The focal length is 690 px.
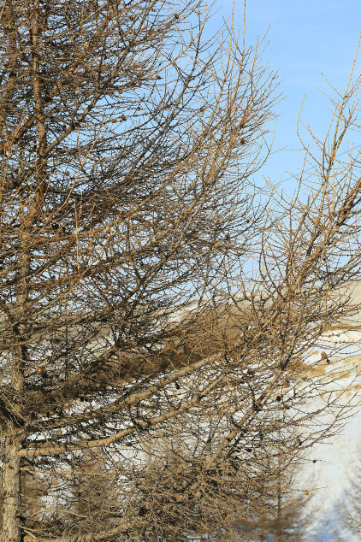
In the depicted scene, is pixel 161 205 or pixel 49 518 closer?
pixel 161 205

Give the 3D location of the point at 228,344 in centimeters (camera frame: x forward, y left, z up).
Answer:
(506, -36, -54)

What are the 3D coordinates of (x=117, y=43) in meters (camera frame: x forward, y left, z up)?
(5.71, 0.53, 1.92)

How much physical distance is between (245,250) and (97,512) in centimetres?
247

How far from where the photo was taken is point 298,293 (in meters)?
4.96

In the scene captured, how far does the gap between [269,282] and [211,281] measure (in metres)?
0.81

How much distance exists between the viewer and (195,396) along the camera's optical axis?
5.19m

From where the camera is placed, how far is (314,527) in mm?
36115

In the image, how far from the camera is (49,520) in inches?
252

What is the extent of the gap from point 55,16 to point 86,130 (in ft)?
3.68

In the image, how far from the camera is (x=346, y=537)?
35.1 metres

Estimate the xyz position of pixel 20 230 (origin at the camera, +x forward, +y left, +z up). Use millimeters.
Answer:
(4894, 1137, 292)

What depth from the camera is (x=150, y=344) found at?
19.6 ft

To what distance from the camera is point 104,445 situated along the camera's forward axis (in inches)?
217

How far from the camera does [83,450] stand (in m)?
5.84

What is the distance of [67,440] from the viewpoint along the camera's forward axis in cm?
610

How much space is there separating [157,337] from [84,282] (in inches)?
37.5

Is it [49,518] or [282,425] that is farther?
[49,518]

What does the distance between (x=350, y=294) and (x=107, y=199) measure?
205 cm

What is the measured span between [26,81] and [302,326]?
10.1 ft
